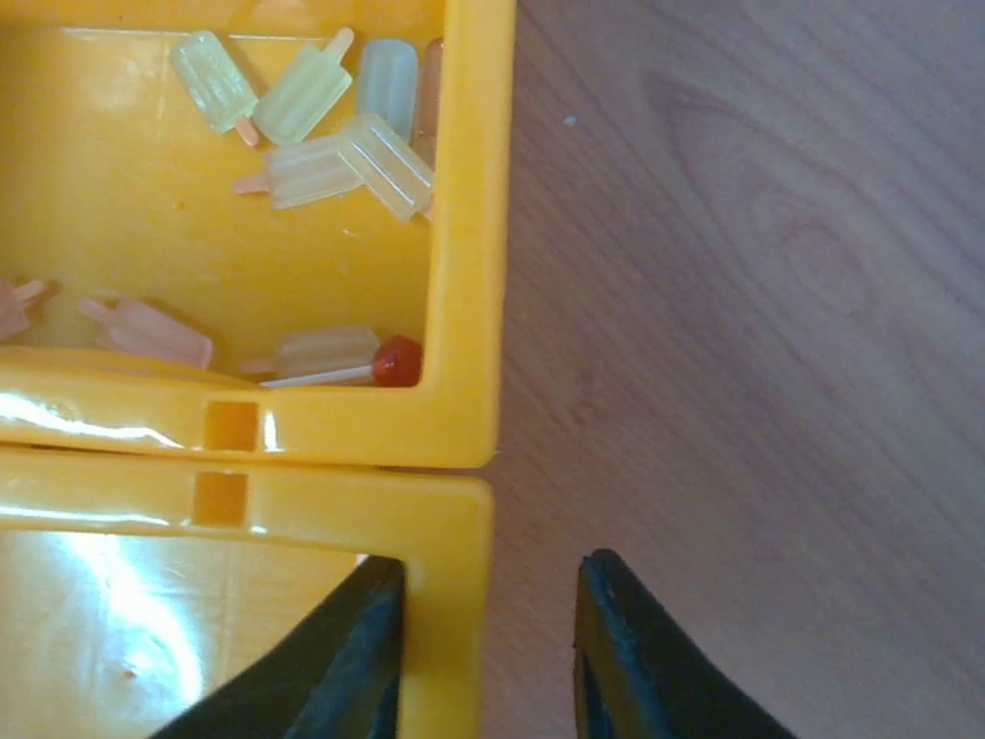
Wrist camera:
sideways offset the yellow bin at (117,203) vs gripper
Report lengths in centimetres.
left: 10.5
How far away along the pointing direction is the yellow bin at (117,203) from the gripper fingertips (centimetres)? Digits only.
9.2
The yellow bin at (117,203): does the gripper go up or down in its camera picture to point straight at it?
up
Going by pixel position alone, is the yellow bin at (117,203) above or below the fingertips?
above
